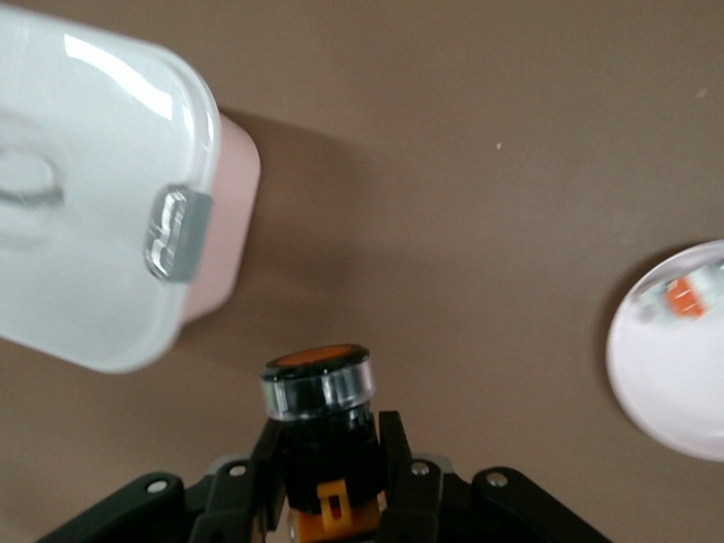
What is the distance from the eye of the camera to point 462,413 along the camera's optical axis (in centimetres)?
42.4

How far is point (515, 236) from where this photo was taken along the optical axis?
39.9 centimetres

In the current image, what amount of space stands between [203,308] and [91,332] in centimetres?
9.0

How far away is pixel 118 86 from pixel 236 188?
4.19 inches

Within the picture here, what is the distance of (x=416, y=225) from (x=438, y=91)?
0.410 feet

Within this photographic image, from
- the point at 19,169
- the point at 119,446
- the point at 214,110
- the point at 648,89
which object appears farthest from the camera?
the point at 119,446

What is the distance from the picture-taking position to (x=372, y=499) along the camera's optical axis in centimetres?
12.4

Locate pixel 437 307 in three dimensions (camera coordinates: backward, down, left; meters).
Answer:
(-0.420, 0.032, -0.069)

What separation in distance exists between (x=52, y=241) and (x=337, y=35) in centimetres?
30.5

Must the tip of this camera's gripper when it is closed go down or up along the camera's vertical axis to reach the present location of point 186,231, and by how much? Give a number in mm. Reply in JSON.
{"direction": "up", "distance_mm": 88}

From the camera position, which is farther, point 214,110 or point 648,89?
point 648,89

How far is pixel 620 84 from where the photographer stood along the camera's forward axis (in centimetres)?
37.0

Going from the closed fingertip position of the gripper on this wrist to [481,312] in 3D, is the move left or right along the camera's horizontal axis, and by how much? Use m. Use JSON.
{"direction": "right", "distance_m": 0.120}

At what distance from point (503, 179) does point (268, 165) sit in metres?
0.229

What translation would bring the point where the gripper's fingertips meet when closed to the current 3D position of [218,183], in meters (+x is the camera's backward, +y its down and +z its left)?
(-0.148, -0.124, 0.093)

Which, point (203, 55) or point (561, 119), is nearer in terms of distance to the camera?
point (561, 119)

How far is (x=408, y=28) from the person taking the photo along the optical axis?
0.402 meters

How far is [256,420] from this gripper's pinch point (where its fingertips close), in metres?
0.339

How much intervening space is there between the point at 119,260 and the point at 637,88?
436mm

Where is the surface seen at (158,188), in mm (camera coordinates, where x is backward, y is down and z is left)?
(-297, -58, 140)

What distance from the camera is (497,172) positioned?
1.305 ft

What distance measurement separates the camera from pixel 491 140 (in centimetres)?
39.6

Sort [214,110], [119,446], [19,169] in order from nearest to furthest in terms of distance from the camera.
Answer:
[214,110] < [19,169] < [119,446]

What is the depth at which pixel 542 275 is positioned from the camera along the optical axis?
1.304ft

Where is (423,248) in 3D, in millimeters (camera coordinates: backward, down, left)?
(-418, -24, -56)

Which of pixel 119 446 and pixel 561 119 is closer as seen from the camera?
pixel 561 119

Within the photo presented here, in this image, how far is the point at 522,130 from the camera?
1.279ft
